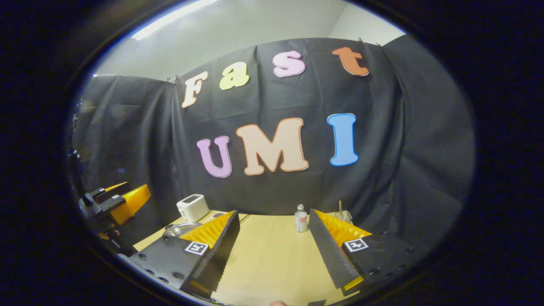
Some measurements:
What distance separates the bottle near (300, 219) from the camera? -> Somewhere near 59.0 cm.
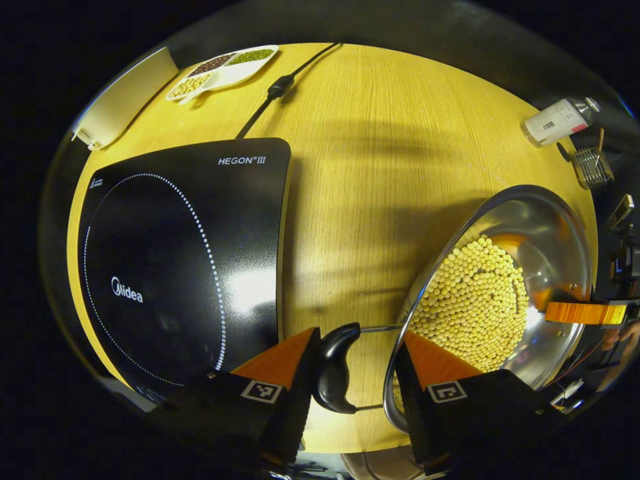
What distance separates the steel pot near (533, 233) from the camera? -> Somewhere near 13.0 cm.
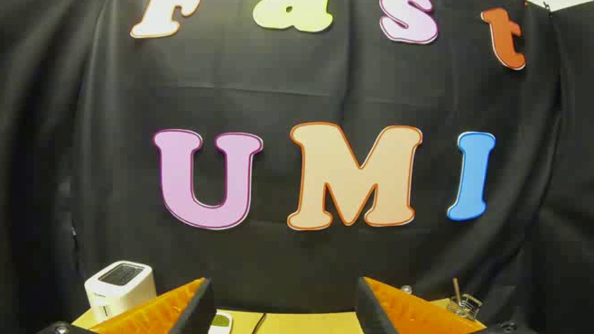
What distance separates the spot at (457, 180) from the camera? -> Somewhere near 75.3 cm.
